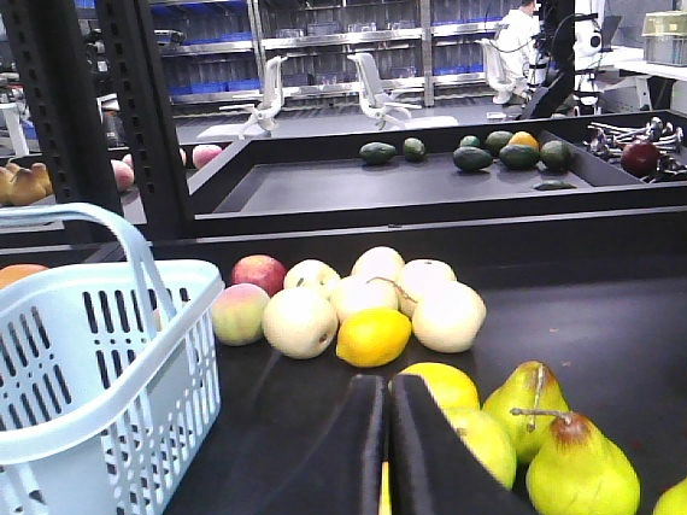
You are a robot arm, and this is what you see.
<question>the lemon at (374, 334) how wide
Measure in centimetres.</question>
<answer>About 8.0 centimetres</answer>
<question>Nearer to camera: the lemon at (374, 334), or the basket at (111, 397)?</question>
<answer>The basket</answer>
<question>i need the depth for the handle at (135, 246)
Measure in centimetres.</question>
<answer>About 42.0 centimetres</answer>
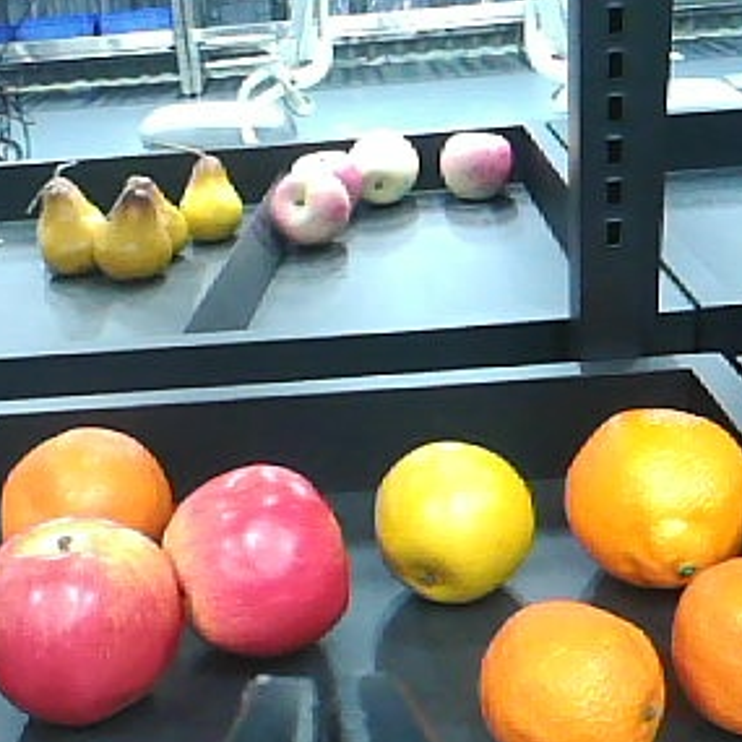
<question>i need the depth for the lemon at (456, 506)
Measure in centimetres.</question>
<answer>About 64.4 centimetres</answer>
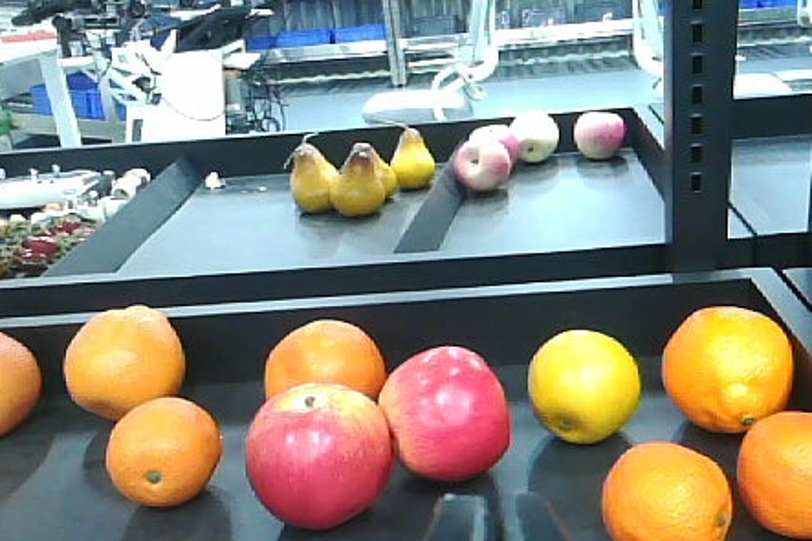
<question>i need the depth for the lemon at (585, 375)
Measure in centimetres.</question>
<answer>About 64.4 centimetres</answer>
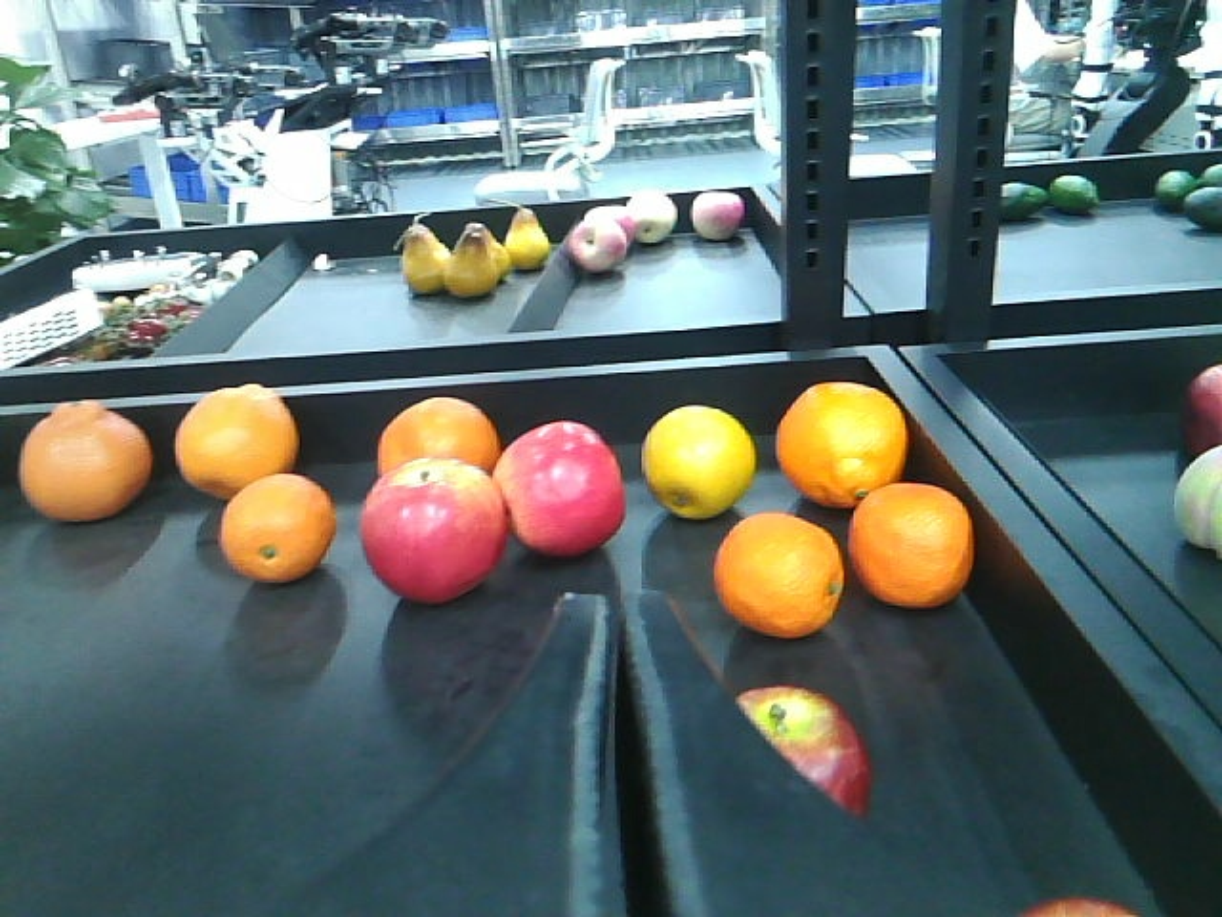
<question>i need the depth for the lemon at (697, 453)
Measure in centimetres.</question>
<answer>About 67.4 centimetres</answer>
